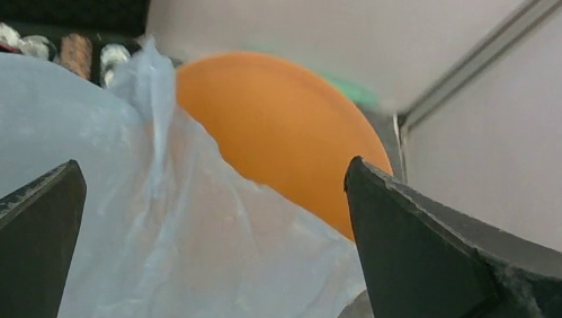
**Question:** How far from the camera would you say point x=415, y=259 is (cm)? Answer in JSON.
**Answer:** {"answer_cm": 10.6}

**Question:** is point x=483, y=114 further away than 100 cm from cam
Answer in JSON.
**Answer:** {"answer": false}

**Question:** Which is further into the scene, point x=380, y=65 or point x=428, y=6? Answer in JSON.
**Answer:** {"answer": "point x=380, y=65"}

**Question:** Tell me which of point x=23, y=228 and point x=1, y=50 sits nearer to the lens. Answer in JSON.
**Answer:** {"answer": "point x=23, y=228"}

